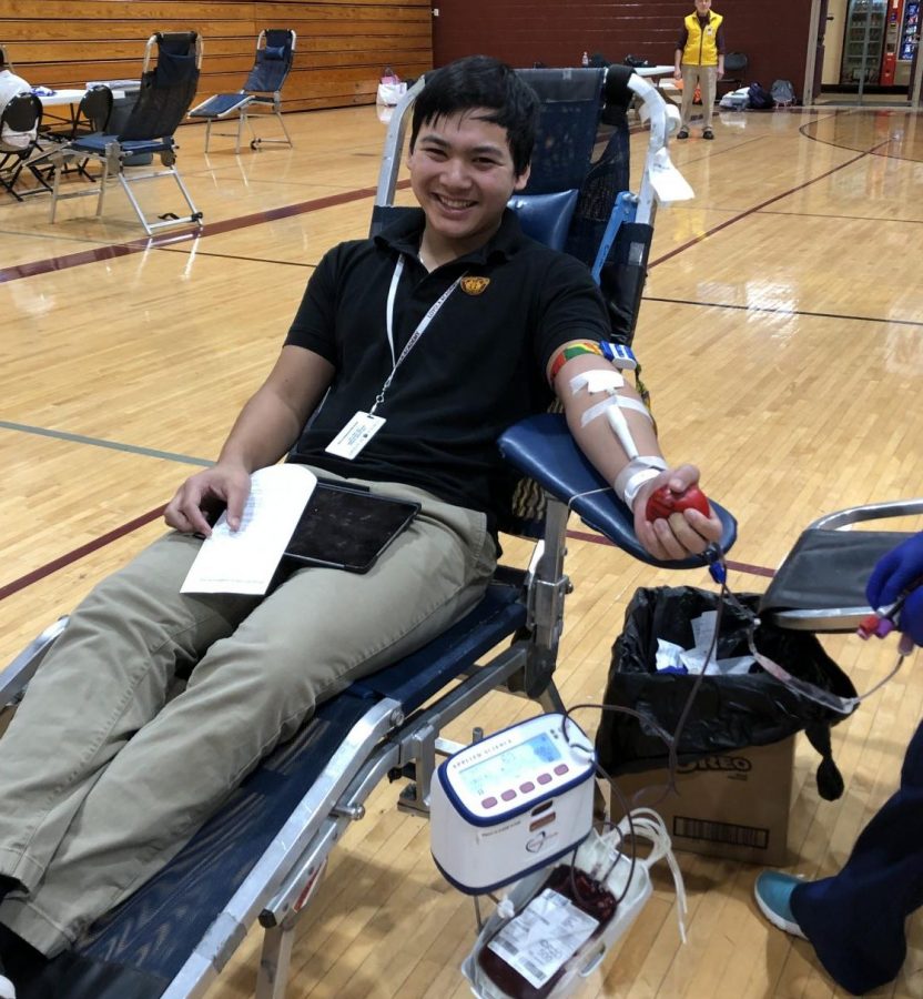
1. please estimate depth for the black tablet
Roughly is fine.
Roughly 3.0 metres from the viewpoint.
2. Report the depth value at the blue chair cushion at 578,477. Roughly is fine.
The depth is 2.8 metres.
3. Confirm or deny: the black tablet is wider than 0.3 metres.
nope
